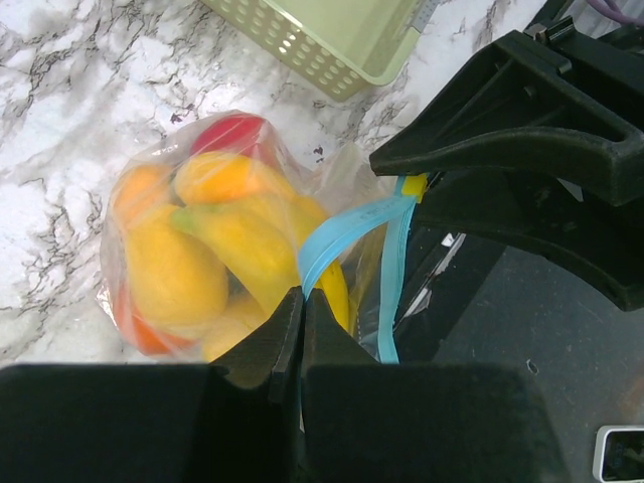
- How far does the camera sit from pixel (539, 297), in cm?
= 50.1
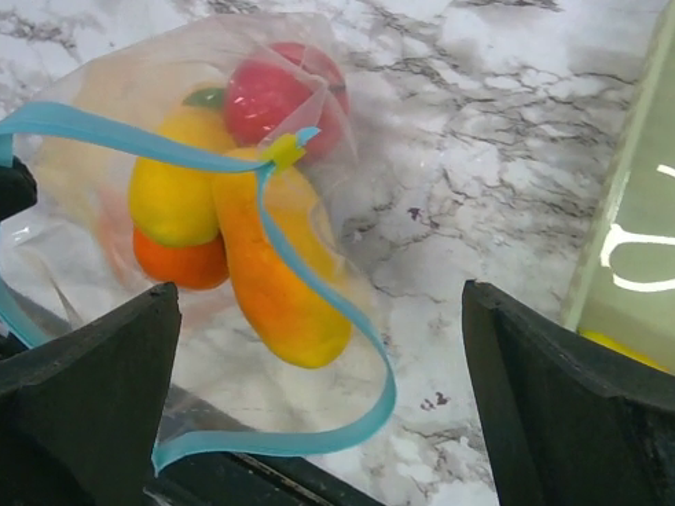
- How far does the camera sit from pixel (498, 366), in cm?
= 11.7
